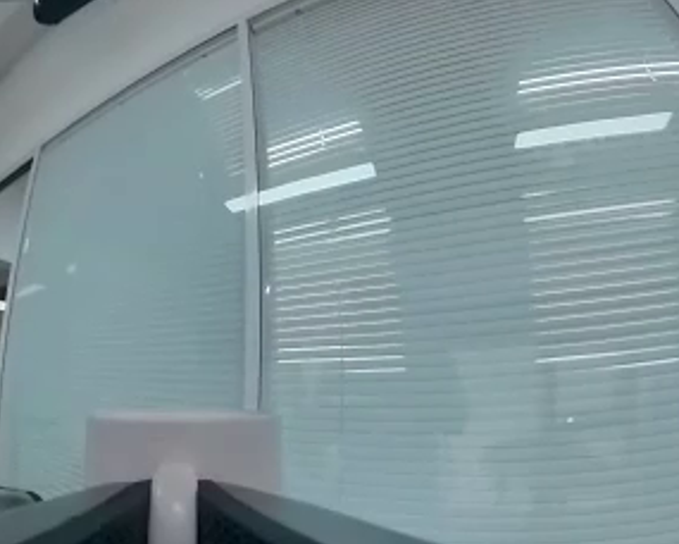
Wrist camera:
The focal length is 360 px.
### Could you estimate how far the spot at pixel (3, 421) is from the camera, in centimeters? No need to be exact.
93

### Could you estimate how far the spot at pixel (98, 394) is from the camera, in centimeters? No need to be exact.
84

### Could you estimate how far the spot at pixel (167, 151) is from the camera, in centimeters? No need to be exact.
104

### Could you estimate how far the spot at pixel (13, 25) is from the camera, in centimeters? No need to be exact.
158

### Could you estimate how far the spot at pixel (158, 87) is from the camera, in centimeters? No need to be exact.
116

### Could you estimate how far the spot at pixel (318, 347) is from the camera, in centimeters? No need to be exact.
74

